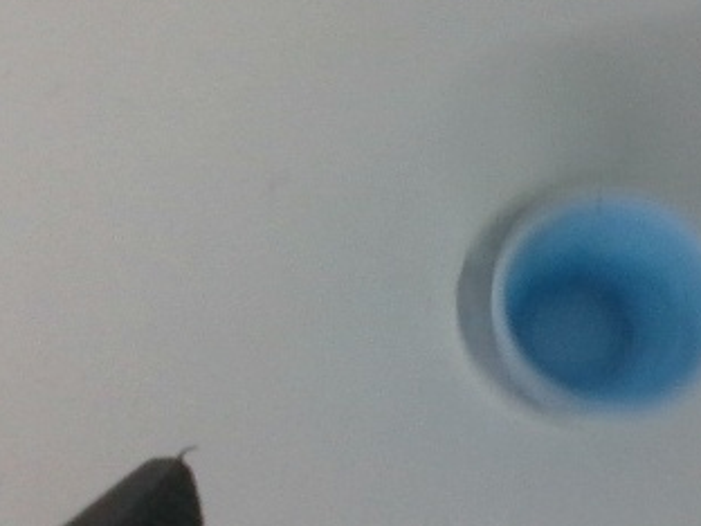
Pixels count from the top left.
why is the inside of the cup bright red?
it's actually blue inside
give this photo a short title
lone cup on a pale surface
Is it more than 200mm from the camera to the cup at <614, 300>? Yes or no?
Yes
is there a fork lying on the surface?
no, there's no fork in view.
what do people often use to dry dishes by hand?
a tea towel
